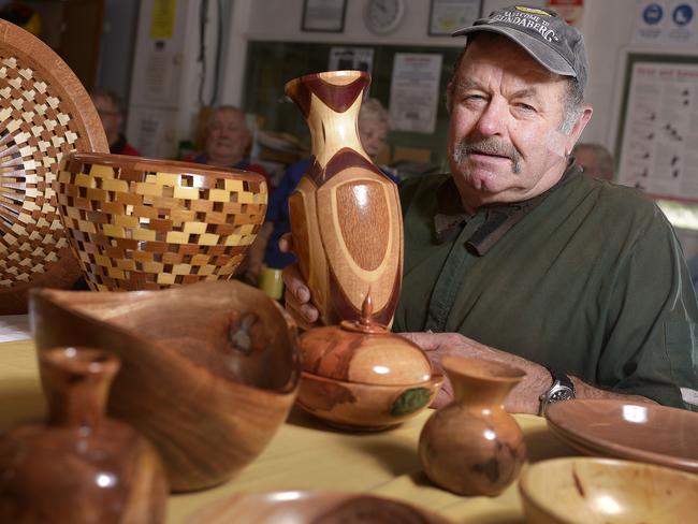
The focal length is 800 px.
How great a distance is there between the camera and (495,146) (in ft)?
5.19

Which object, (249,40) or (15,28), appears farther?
(249,40)

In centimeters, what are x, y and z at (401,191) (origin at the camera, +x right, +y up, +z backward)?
(13, 17, -198)

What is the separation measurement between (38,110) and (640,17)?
3512mm

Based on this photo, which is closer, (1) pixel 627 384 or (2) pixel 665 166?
(1) pixel 627 384

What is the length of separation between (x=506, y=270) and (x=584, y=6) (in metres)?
2.91

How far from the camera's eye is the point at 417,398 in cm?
82

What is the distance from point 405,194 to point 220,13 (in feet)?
12.5

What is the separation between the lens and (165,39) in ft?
17.6

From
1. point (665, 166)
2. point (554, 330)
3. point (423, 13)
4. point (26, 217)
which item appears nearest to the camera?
point (26, 217)

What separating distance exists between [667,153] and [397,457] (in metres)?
3.58

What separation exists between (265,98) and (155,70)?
80 cm

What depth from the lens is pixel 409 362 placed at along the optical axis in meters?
0.81

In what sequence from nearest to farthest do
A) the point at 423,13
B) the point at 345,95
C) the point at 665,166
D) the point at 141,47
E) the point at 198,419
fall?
the point at 198,419
the point at 345,95
the point at 665,166
the point at 423,13
the point at 141,47

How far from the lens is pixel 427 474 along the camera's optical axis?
2.35 feet

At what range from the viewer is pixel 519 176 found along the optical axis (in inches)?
62.7

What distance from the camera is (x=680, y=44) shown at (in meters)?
3.90

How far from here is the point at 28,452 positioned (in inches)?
16.5

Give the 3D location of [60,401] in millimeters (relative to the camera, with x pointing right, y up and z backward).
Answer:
(-154, -74, -428)

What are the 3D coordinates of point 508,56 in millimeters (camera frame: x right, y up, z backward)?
(310, 399, -1558)

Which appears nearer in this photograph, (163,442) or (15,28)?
(163,442)

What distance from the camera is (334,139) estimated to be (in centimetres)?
103

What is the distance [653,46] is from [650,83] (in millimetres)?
177
